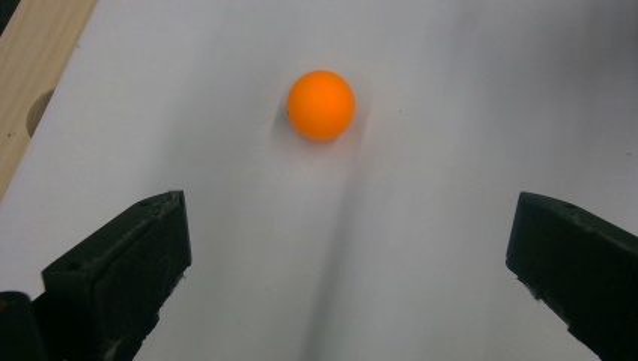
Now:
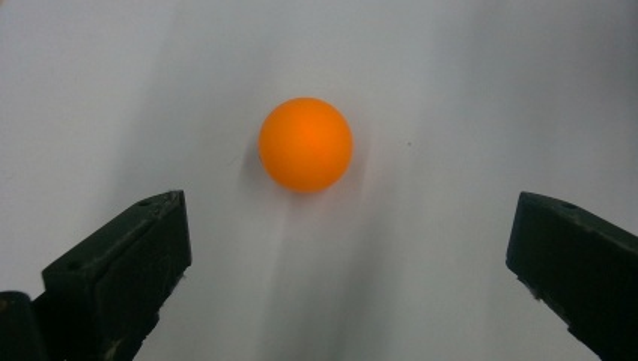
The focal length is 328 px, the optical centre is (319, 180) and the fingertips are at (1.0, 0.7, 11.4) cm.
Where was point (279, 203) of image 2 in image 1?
[298, 152]
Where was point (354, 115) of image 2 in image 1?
[359, 90]
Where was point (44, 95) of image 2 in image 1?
[122, 69]
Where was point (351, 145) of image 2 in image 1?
[354, 106]
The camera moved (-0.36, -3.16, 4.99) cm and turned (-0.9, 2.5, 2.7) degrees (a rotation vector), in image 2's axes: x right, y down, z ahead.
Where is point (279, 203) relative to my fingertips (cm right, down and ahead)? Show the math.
Match in image 1: (298, 152)
Lens distortion: small
Without the rotation = (298, 152) rotated by (0.9, -2.5, -2.7) degrees = (282, 148)
Shift in y = 148 − 203 = -55 px
Pixels from centre = 148 − 180 = -32 px
Depth = (focal length × move down − pixels from centre × move ahead) / shift = (328 × (-3.16) − (-32) × 4.99) / (-55) = (-1036.48 − (-159.68)) / (-55) = -876.8 / (-55) = 15.9 cm
Right of the camera = (x − centre x) × depth / focal length = (279 − 319) × 15.9 / 328 = -1.9 cm
Down from the camera = (y − centre y) × depth / focal length = (203 − 180) × 15.9 / 328 = 1.1 cm
Offset = (right, down, depth) − fingertips = (-1.9, 1.1, 15.9) − (1.0, 0.7, 11.4) = (-2.9, 0.4, 4.5) cm
Between the fingers? no
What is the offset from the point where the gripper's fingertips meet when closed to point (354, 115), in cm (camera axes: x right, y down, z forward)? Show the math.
Match in image 1: (359, 90)
Lens distortion: small
Without the rotation = (359, 90) rotated by (0.9, -2.5, -2.7) degrees = (340, 83)
Shift in y = 83 − 115 = -32 px
Pixels from centre = 83 − 180 = -97 px
Depth = (focal length × move down − pixels from centre × move ahead) / shift = (328 × (-3.16) − (-97) × 4.99) / (-32) = (-1036.48 − (-484.03)) / (-32) = -552.45 / (-32) = 17.3 cm
Right of the camera = (x − centre x) × depth / focal length = (354 − 319) × 17.3 / 328 = 1.8 cm
Down from the camera = (y − centre y) × depth / focal length = (115 − 180) × 17.3 / 328 = -3.4 cm
Offset = (right, down, depth) − fingertips = (1.8, -3.4, 17.3) − (1.0, 0.7, 11.4) = (0.8, -4.1, 5.9) cm
Between the fingers? no
